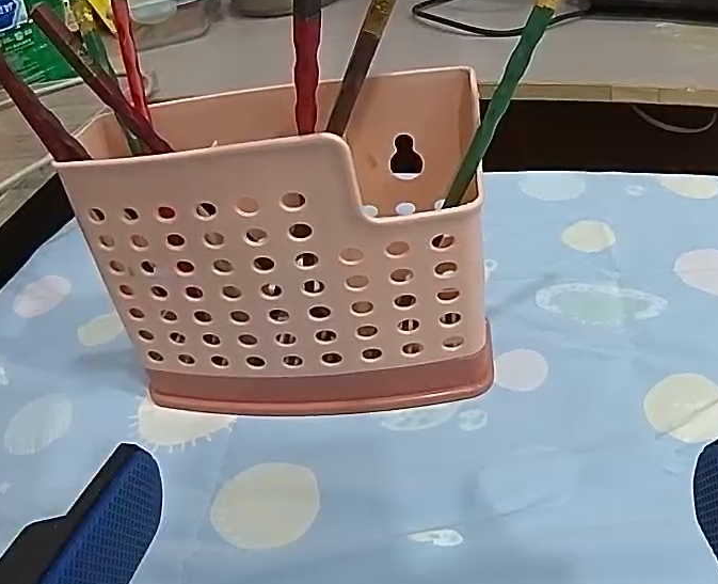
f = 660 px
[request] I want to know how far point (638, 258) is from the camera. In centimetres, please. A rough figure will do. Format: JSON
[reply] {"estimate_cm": 38}
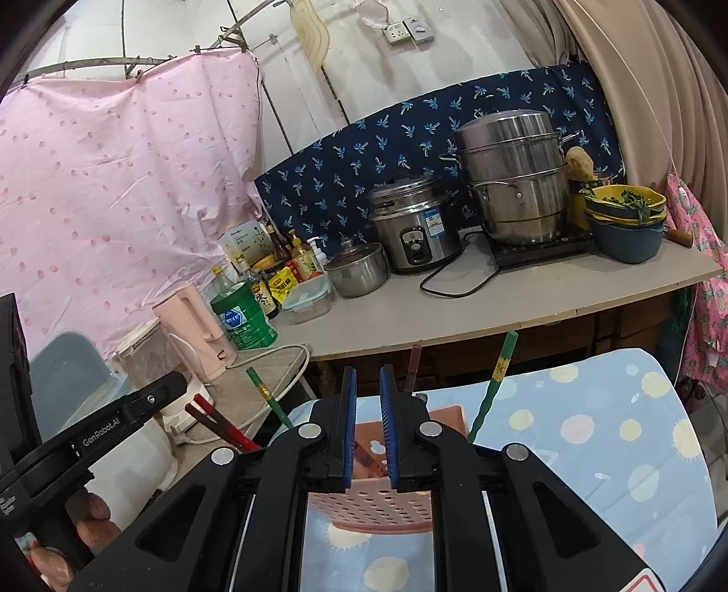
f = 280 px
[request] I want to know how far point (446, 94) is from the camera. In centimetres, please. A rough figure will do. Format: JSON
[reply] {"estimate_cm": 72}
